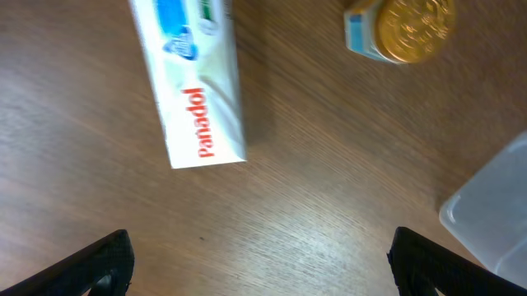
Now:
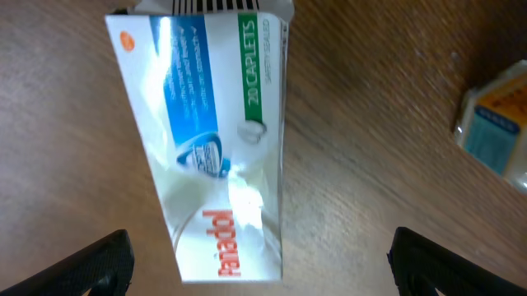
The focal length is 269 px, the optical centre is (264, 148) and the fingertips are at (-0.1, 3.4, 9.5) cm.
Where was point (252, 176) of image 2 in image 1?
[212, 60]
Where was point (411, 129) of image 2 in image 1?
[319, 43]
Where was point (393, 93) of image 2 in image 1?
[301, 17]
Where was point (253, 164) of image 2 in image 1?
[211, 50]
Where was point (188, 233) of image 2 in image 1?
[173, 109]
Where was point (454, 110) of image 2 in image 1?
[342, 26]
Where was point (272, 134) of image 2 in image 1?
[220, 29]
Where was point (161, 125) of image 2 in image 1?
[154, 22]
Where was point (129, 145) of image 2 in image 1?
[130, 69]
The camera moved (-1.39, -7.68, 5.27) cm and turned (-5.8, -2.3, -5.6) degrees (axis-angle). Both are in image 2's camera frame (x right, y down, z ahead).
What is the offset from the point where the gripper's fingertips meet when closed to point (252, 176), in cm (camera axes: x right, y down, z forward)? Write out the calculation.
Match in image 1: (212, 60)
Lens distortion: small
Corrected for the turn = (212, 60) rotated by (5.8, 2.3, 5.6) degrees = (232, 25)
Disparity in y = 25 - 176 = -151 px
Pixels from centre = 25 - 148 = -123 px
Depth = (focal length × move down - pixels from centre × move ahead) / disparity = (269 × (-7.68) - (-123) × 5.27) / (-151) = (-2065.92 - (-648.21)) / (-151) = -1417.71 / (-151) = 9.4 cm
Right of the camera = (x - centre x) × depth / focal length = (252 - 264) × 9.4 / 269 = -0.4 cm
Down from the camera = (y - centre y) × depth / focal length = (176 - 148) × 9.4 / 269 = 1.0 cm
From the fingertips = (right, down, depth) - fingertips = (-0.4, 1.0, 9.4) - (-0.1, 3.4, 9.5) = (-0.3, -2.4, -0.1) cm
Would the fingertips close on that exact spot? no
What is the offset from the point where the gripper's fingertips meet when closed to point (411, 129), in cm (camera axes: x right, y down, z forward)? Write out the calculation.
Match in image 1: (319, 43)
Lens distortion: small
Corrected for the turn = (319, 43) rotated by (5.8, 2.3, 5.6) degrees = (345, 16)
Disparity in y = 16 - 129 = -113 px
Pixels from centre = 16 - 148 = -132 px
Depth = (focal length × move down - pixels from centre × move ahead) / disparity = (269 × (-7.68) - (-132) × 5.27) / (-113) = (-2065.92 - (-695.64)) / (-113) = -1370.28 / (-113) = 12.1 cm
Right of the camera = (x - centre x) × depth / focal length = (411 - 264) × 12.1 / 269 = 6.6 cm
Down from the camera = (y - centre y) × depth / focal length = (129 - 148) × 12.1 / 269 = -0.9 cm
From the fingertips = (right, down, depth) - fingertips = (6.6, -0.9, 12.1) - (-0.1, 3.4, 9.5) = (6.7, -4.3, 2.6) cm
Would the fingertips close on that exact spot? no
